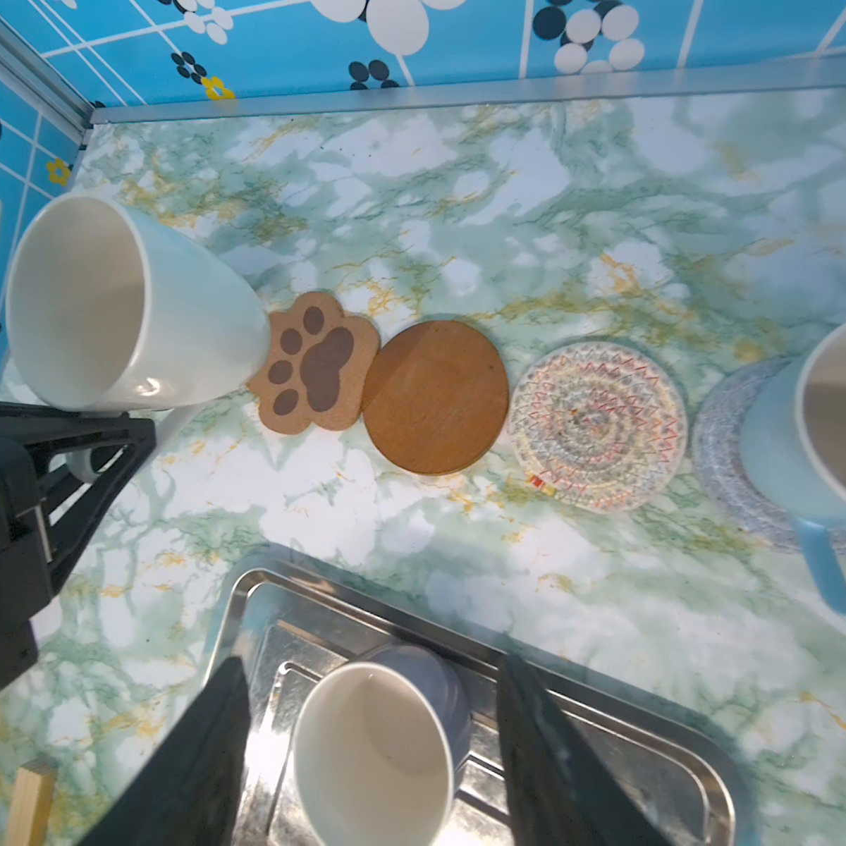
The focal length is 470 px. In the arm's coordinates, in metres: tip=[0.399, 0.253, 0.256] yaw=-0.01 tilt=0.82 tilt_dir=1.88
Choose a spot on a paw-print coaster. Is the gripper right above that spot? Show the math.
Paw-print coaster: pixel (306, 385)
Spot straight below the gripper: (473, 607)
Error right in the picture ≈ -0.125 m
Error up in the picture ≈ 0.158 m
Picture right, in the arm's axes = (cos(yaw), sin(yaw)) = (cos(-0.01), sin(-0.01)) = (1.000, -0.010)
Picture up, in the arm's axes = (-sin(yaw), cos(yaw)) = (0.010, 1.000)
Move = error right · picture right + error up · picture up = -0.125 · (1.000, -0.010) + 0.158 · (0.010, 1.000) = (-0.123, 0.159) m
Target = tip + move = (0.399, 0.253) + (-0.123, 0.159) = (0.276, 0.412) m
Distance to move = √((-0.123)² + 0.159²) = 0.201 m
Lined up (within 0.02 m)? 0.201 ≥ 0.02, so no
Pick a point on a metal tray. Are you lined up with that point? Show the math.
Metal tray: pixel (297, 624)
Spot straight below the gripper: (473, 607)
Error right in the picture ≈ -0.129 m
Error up in the picture ≈ -0.015 m
Picture right, in the arm's axes = (cos(yaw), sin(yaw)) = (cos(-0.01), sin(-0.01)) = (1.000, -0.010)
Picture up, in the arm's axes = (-sin(yaw), cos(yaw)) = (0.010, 1.000)
Move = error right · picture right + error up · picture up = -0.129 · (1.000, -0.010) + (-0.015) · (0.010, 1.000) = (-0.129, -0.014) m
Target = tip + move = (0.399, 0.253) + (-0.129, -0.014) = (0.270, 0.239) m
Distance to move = √((-0.129)² + (-0.014)²) = 0.130 m
Lined up (within 0.02 m)? 0.130 ≥ 0.02, so no
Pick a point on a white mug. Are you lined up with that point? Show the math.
White mug: pixel (381, 727)
Spot straight below the gripper: (473, 607)
Error right in the picture ≈ -0.063 m
Error up in the picture ≈ -0.072 m
Picture right, in the arm's axes = (cos(yaw), sin(yaw)) = (cos(-0.01), sin(-0.01)) = (1.000, -0.010)
Picture up, in the arm's axes = (-sin(yaw), cos(yaw)) = (0.010, 1.000)
Move = error right · picture right + error up · picture up = -0.063 · (1.000, -0.010) + (-0.072) · (0.010, 1.000) = (-0.064, -0.071) m
Target = tip + move = (0.399, 0.253) + (-0.064, -0.071) = (0.335, 0.182) m
Distance to move = √((-0.064)² + (-0.071)²) = 0.096 m
Lined up (within 0.02 m)? 0.096 ≥ 0.02, so no
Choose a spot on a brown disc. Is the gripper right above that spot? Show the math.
Brown disc: pixel (438, 389)
Spot straight below the gripper: (473, 607)
Error right in the picture ≈ -0.014 m
Error up in the picture ≈ 0.140 m
Picture right, in the arm's axes = (cos(yaw), sin(yaw)) = (cos(-0.01), sin(-0.01)) = (1.000, -0.010)
Picture up, in the arm's axes = (-sin(yaw), cos(yaw)) = (0.010, 1.000)
Move = error right · picture right + error up · picture up = -0.014 · (1.000, -0.010) + 0.140 · (0.010, 1.000) = (-0.013, 0.140) m
Target = tip + move = (0.399, 0.253) + (-0.013, 0.140) = (0.386, 0.393) m
Distance to move = √((-0.013)² + 0.140²) = 0.141 m
Lined up (within 0.02 m)? 0.141 ≥ 0.02, so no
